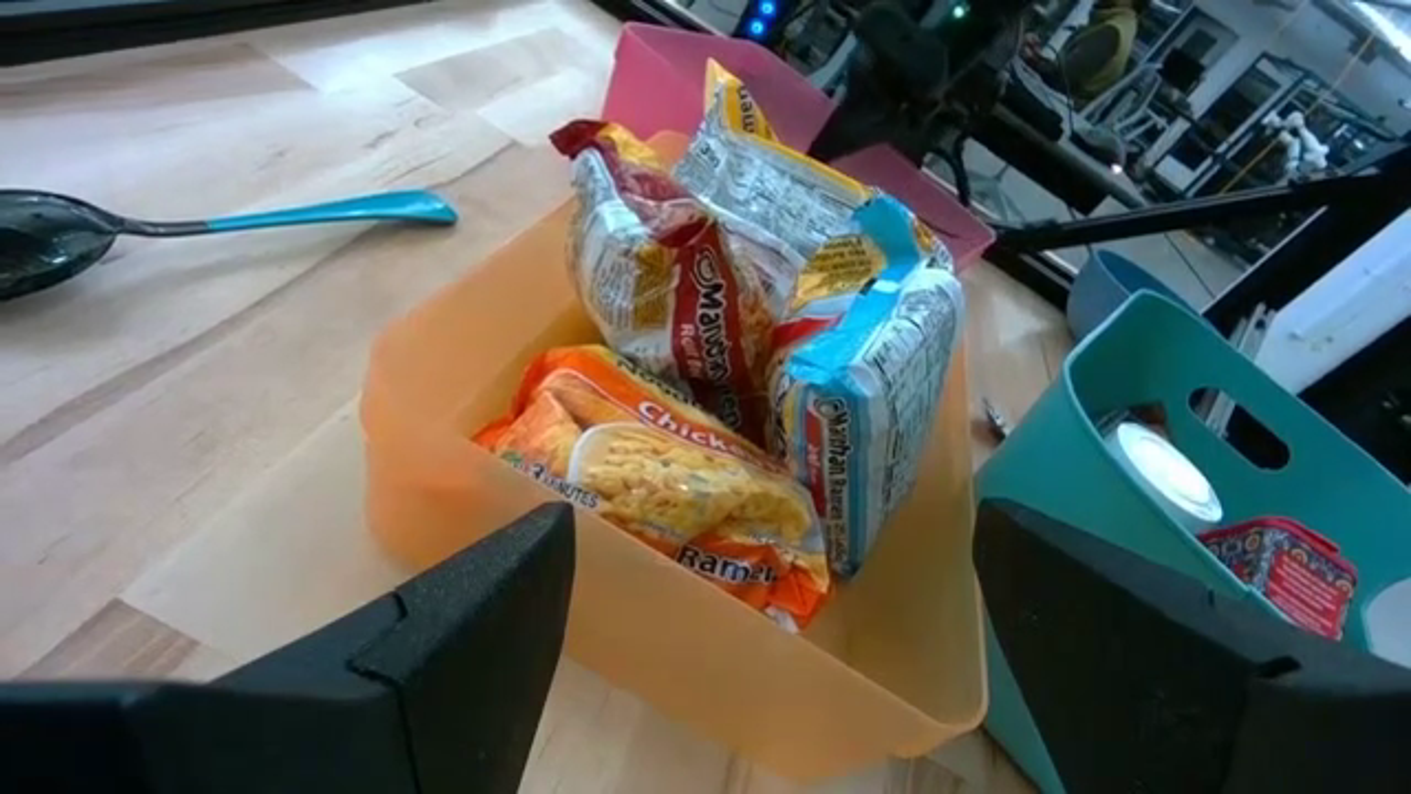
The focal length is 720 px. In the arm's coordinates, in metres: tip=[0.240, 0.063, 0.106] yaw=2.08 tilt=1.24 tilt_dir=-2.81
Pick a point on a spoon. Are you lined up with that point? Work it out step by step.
Spoon: at (331, 212)
Going straight down, the gripper lands: below the image
Gap right in the image: about -0.127 m
Gap up in the image: about 0.198 m
Image right, in the arm's axes = (cos(yaw), sin(yaw)) = (cos(2.08), sin(2.08)) = (-0.487, 0.873)
Image up, in the arm's axes = (-sin(yaw), cos(yaw)) = (-0.873, -0.487)
Move = gap right * image right + gap up * image up = -0.127 * (-0.487, 0.873) + 0.198 * (-0.873, -0.487) = (-0.111, -0.207) m
Target = tip + move = (0.240, 0.063) + (-0.111, -0.207) = (0.129, -0.144) m
Distance to move = sqrt((-0.111)^2 + (-0.207)^2) = 0.235 m
Lined up (within 0.02 m)? 0.235 >= 0.02, so no
